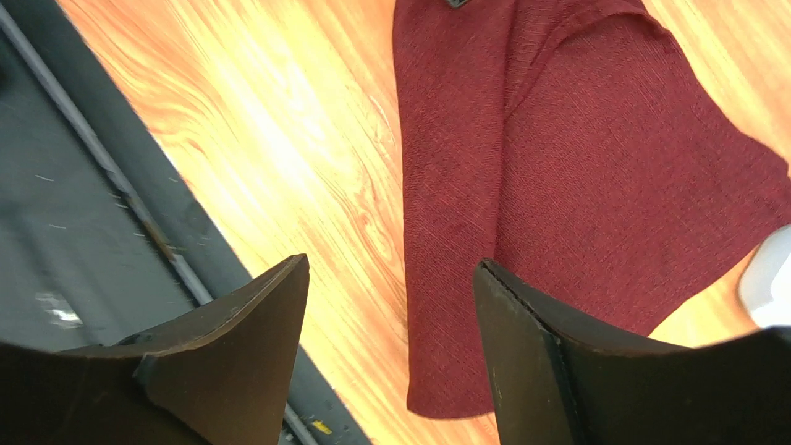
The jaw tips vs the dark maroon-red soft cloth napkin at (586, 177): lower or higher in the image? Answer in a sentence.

In the image, the jaw tips appear lower than the dark maroon-red soft cloth napkin at (586, 177).

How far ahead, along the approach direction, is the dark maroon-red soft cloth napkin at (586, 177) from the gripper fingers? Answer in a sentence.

The fingertips would draw even with the dark maroon-red soft cloth napkin after a forward move of 8.5 cm.

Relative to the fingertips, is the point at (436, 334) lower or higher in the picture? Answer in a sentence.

In the picture, the point at (436, 334) appears lower than the fingertips.

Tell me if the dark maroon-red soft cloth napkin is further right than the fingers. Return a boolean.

True

